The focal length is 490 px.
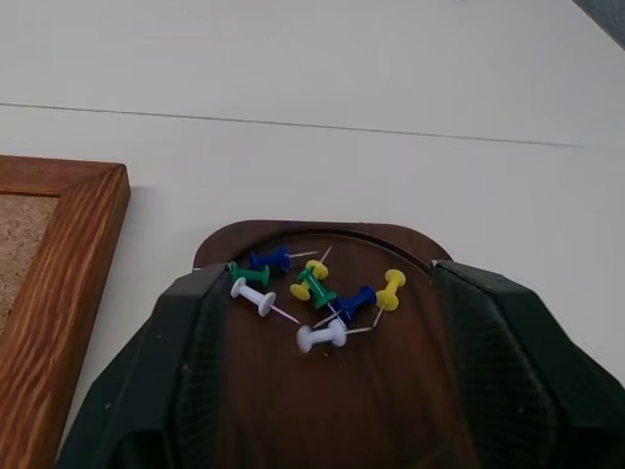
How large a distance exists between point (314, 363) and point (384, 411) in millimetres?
24

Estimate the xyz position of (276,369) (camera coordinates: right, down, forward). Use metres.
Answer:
(-0.011, 0.041, 0.144)

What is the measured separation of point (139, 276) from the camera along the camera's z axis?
6.56 inches

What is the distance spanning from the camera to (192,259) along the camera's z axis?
0.579 ft

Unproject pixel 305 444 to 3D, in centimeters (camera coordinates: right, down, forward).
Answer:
(-0.2, 5.7, 13.1)

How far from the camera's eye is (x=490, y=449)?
7.7 cm

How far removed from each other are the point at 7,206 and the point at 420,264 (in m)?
0.15

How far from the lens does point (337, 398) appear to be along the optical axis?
141 mm

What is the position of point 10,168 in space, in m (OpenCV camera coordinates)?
(-0.113, -0.025, 0.173)

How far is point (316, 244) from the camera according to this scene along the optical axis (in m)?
0.18

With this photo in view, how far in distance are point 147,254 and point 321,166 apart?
9.2 cm

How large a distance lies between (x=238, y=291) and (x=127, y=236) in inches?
2.08

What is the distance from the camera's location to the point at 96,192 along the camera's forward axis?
0.554ft

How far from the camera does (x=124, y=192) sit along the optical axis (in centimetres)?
18.2

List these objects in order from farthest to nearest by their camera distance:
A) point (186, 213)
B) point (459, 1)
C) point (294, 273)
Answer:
point (459, 1) > point (186, 213) > point (294, 273)

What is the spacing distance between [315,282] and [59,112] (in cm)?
15.4

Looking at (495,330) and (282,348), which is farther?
(282,348)

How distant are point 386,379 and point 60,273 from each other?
0.10 meters

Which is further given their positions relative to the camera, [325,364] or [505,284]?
[325,364]

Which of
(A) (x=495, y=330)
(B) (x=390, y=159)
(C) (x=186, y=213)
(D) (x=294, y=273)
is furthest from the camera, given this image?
(B) (x=390, y=159)

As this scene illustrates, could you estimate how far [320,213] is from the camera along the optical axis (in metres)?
0.21

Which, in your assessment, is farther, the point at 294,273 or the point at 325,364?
the point at 294,273

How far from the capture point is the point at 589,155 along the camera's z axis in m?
0.27
